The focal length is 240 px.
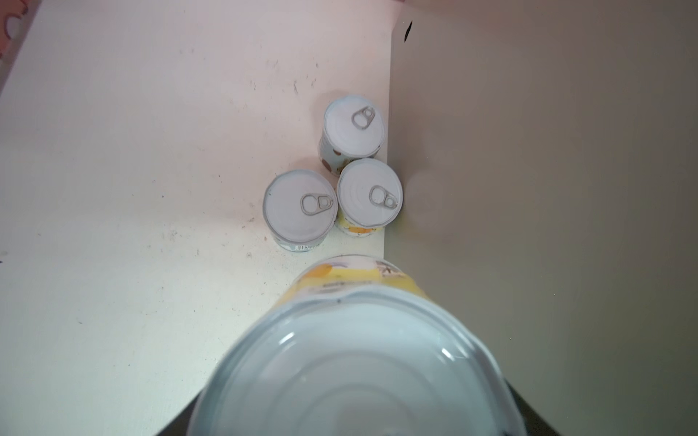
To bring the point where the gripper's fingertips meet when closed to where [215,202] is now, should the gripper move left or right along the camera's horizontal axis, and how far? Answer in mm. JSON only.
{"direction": "left", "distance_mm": 159}

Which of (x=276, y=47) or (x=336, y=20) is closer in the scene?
(x=276, y=47)

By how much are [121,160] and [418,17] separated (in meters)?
0.382

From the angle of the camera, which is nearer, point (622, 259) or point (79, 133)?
point (622, 259)

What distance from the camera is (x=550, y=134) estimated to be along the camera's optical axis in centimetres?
11.6

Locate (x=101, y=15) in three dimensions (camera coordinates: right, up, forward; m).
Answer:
(-0.317, 0.235, 0.309)

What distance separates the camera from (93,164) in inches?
10.59

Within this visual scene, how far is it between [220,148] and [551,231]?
0.329m

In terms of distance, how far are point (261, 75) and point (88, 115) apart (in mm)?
202

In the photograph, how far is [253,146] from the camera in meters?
0.313

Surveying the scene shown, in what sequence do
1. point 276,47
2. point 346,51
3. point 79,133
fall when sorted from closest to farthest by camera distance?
1. point 79,133
2. point 276,47
3. point 346,51

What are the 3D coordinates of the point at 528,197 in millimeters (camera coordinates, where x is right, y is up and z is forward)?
(89, 7, 123)

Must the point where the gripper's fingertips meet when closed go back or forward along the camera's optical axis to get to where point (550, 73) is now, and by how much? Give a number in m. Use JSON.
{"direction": "forward", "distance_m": 0.025}

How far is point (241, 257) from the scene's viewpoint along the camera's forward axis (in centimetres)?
28.0

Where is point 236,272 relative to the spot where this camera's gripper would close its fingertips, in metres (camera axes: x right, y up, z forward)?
(-0.129, -0.011, 0.181)

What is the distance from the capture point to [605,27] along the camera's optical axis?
0.098 m

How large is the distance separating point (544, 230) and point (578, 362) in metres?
0.050

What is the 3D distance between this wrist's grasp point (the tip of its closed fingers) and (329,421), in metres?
0.038

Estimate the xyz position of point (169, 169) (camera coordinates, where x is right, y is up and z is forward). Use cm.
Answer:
(-21.2, 4.9, 28.5)

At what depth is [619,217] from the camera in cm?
8.6

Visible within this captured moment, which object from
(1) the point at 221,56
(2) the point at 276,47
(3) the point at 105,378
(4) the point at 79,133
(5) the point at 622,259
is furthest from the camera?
(2) the point at 276,47

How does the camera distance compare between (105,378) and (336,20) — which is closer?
(105,378)

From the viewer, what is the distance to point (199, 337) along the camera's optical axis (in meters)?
0.253

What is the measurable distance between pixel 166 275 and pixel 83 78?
244 millimetres

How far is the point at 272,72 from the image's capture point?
343 millimetres

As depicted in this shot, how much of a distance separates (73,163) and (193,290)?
18.5cm

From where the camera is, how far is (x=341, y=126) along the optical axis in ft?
0.917
